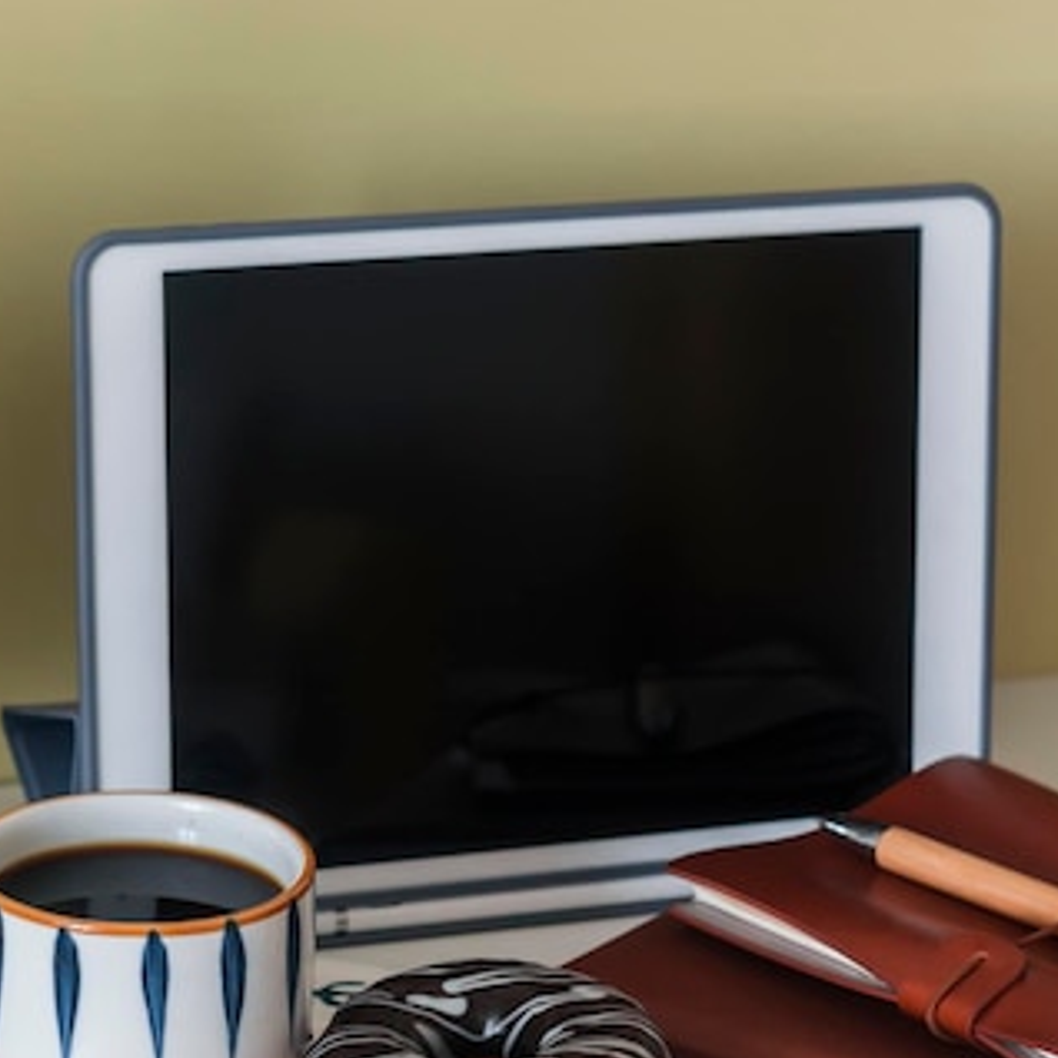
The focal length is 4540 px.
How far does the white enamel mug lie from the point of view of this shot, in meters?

I'd estimate 1.10 metres.

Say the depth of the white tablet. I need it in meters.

Depth: 1.26 metres.

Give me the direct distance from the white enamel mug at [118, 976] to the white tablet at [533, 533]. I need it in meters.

They're about 0.23 metres apart.

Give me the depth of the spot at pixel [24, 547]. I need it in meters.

The spot at pixel [24, 547] sits about 1.36 metres away.

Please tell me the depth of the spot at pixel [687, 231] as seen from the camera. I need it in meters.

The spot at pixel [687, 231] sits about 1.26 metres away.

